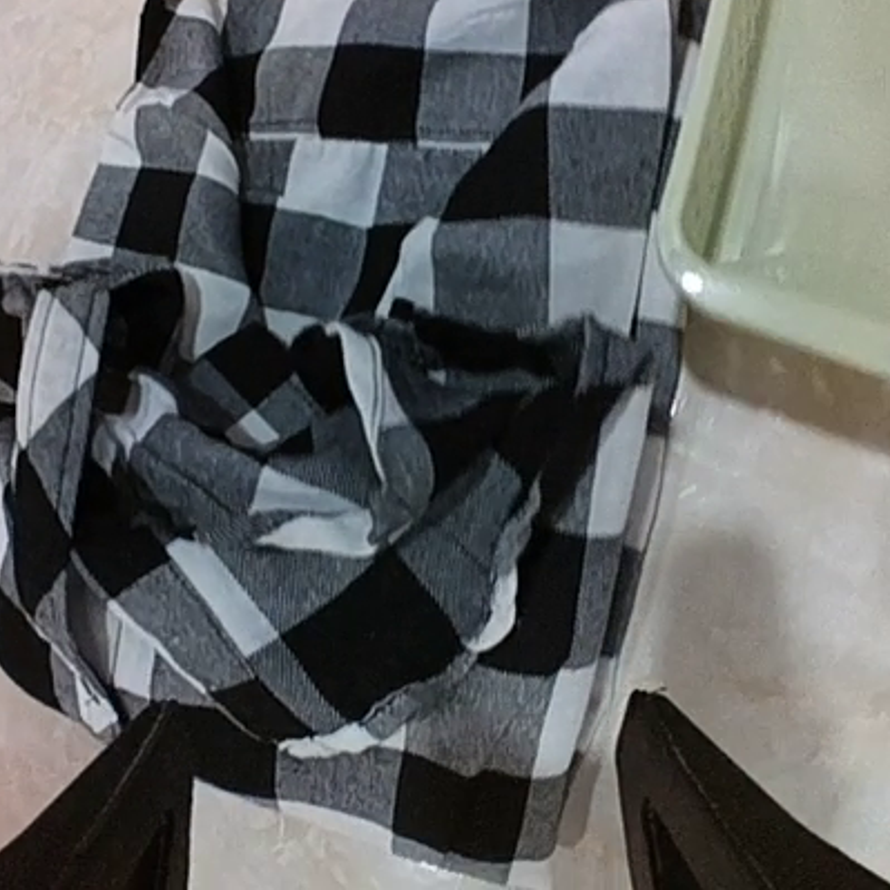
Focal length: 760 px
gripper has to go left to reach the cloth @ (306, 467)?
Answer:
yes
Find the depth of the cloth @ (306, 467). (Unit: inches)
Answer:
7.5 in
